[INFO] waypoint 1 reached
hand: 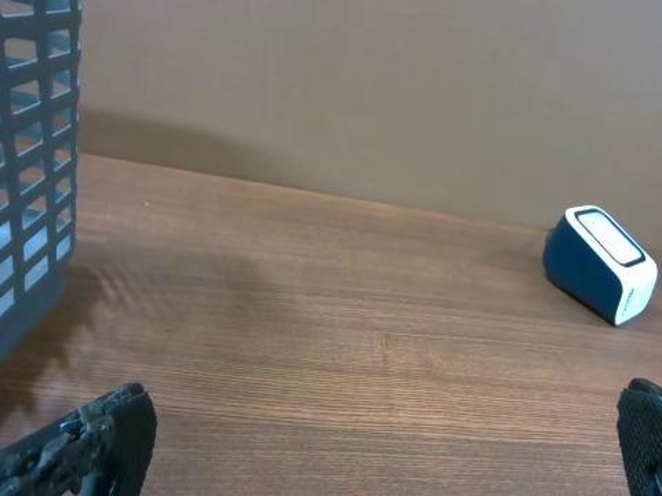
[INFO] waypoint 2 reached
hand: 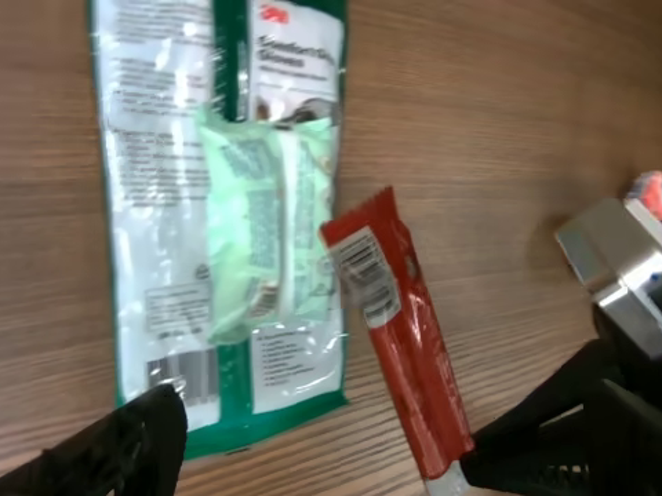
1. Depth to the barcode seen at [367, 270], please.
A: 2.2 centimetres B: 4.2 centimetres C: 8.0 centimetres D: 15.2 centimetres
D
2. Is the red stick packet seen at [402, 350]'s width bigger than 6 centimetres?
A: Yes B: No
B
